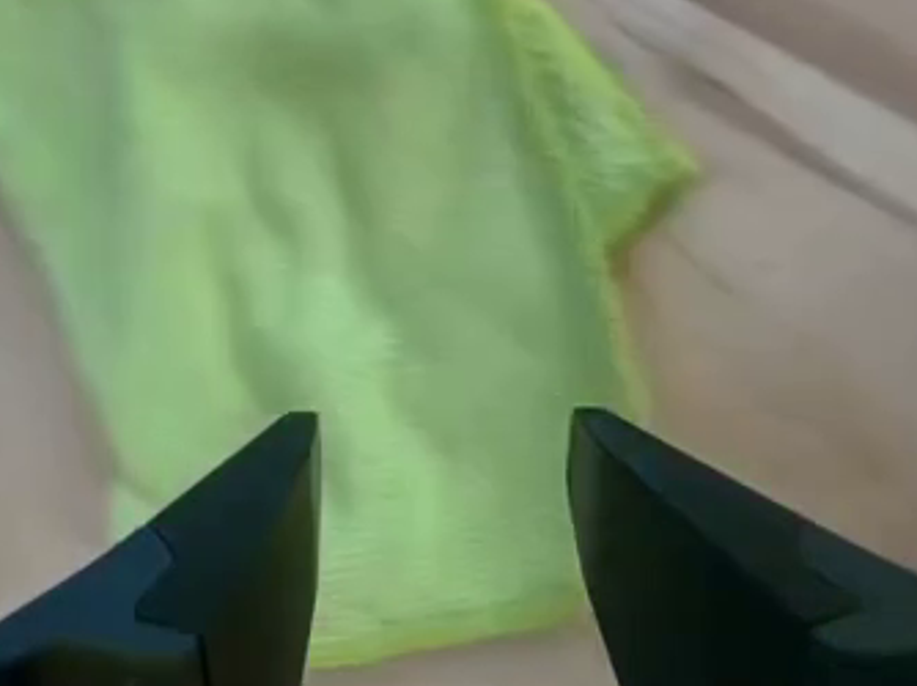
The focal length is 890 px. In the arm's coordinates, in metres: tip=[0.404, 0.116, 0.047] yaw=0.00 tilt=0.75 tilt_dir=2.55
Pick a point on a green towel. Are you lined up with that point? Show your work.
Green towel: at (328, 160)
Spot straight below the gripper: (620, 415)
Offset right in the picture: about -0.061 m
Offset up in the picture: about 0.050 m
Picture right, in the arm's axes = (cos(yaw), sin(yaw)) = (cos(0.00), sin(0.00)) = (1.000, 0.000)
Picture up, in the arm's axes = (-sin(yaw), cos(yaw)) = (0.000, 1.000)
Move = offset right * picture right + offset up * picture up = -0.061 * (1.000, 0.000) + 0.050 * (0.000, 1.000) = (-0.061, 0.050) m
New position = tip + move = (0.404, 0.116) + (-0.061, 0.050) = (0.343, 0.166) m
Length of the move = sqrt((-0.061)^2 + 0.050^2) = 0.079 m
Lined up (within 0.02 m)? 0.079 >= 0.02, so no
